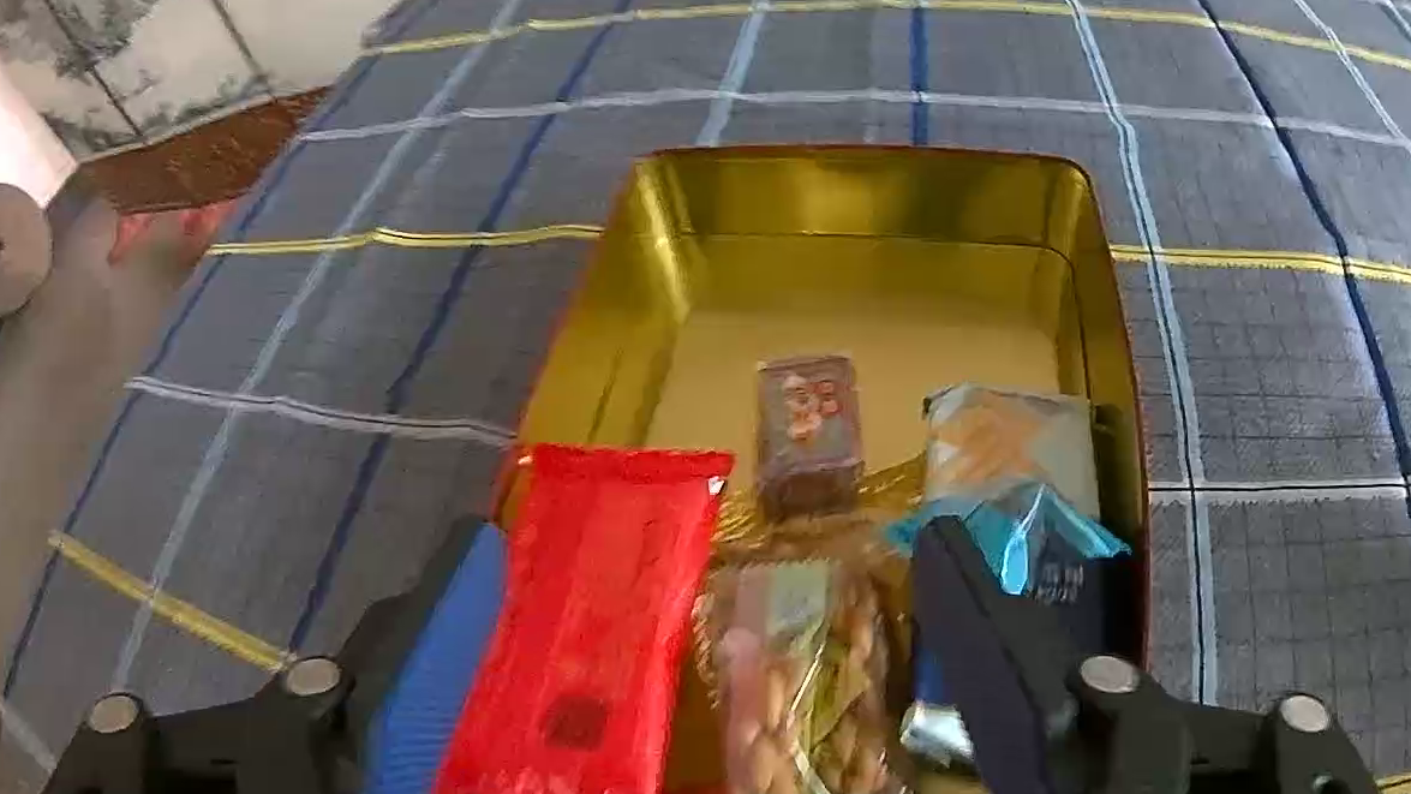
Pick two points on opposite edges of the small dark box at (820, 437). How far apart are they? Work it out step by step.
True size ≈ 3.1 cm
Endpoints: (756, 442), (860, 434)
Size in pixels = √((860 - 756)² + (442 - 434)²) = 104 px
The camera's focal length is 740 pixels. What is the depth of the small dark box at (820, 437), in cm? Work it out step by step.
Depth = focal length × true size / size in pixels = 740 × 3.1 / 104 = 22.1 cm
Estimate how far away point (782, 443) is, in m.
0.220
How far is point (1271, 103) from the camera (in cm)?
31.3
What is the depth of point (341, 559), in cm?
25.2
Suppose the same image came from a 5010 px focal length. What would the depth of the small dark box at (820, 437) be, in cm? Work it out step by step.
Depth = focal length × true size / size in pixels = 5010 × 3.1 / 104 = 149.3 cm
